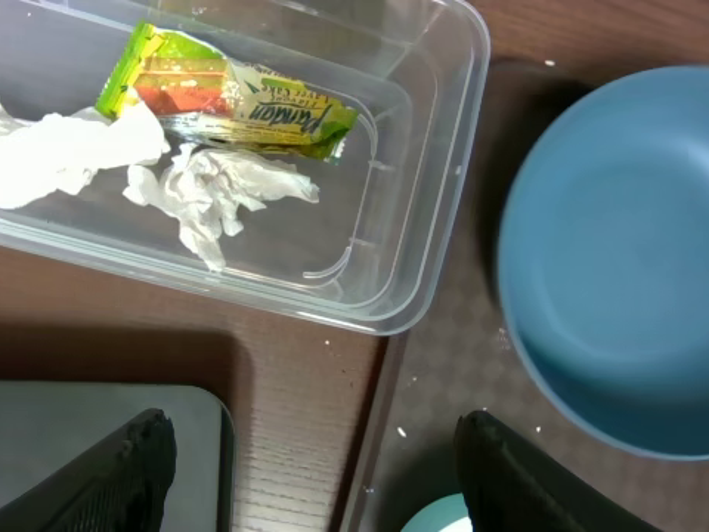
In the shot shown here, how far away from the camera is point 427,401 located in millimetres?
287

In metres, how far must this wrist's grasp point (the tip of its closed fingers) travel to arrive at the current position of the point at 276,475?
0.198

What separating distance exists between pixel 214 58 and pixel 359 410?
0.690ft

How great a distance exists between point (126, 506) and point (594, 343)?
0.974 feet

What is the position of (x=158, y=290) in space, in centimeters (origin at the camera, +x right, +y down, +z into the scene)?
(-11.0, 1.4, 26.0)

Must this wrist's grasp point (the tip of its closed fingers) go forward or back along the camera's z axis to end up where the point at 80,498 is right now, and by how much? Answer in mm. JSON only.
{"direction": "back", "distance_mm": 35}

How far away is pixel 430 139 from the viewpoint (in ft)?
0.679

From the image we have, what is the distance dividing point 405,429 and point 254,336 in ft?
0.340

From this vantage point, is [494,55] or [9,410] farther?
[494,55]

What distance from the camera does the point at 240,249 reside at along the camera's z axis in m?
0.267

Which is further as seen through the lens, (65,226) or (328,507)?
(328,507)

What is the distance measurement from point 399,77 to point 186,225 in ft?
0.503

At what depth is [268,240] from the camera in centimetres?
27.1

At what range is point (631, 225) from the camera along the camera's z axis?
1.028ft

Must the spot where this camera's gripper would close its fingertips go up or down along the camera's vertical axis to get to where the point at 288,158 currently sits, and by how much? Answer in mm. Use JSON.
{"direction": "up", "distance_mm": 88}

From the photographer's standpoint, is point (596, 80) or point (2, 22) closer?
point (2, 22)

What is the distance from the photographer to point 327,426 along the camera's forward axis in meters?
0.276

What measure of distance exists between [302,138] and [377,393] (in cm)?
15.0

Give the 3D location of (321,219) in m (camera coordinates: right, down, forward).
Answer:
(-0.020, -0.027, 0.277)

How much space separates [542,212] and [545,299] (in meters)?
0.053

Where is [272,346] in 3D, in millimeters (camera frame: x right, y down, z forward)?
(-47, 46, 271)

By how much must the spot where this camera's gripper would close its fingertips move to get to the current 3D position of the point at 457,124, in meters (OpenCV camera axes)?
(0.047, -0.087, 0.091)

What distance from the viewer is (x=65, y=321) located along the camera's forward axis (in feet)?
0.821

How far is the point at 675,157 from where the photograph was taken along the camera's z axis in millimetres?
308

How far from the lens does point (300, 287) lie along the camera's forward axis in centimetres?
27.4
